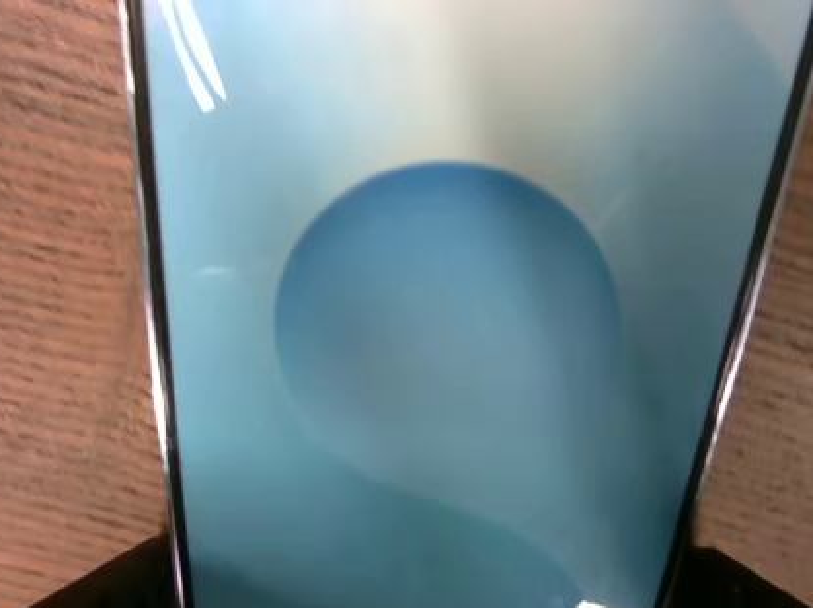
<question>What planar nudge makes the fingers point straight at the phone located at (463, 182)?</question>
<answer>Right 0.004m, up 0.058m.</answer>
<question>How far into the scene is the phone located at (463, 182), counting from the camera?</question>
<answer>0.071m.</answer>
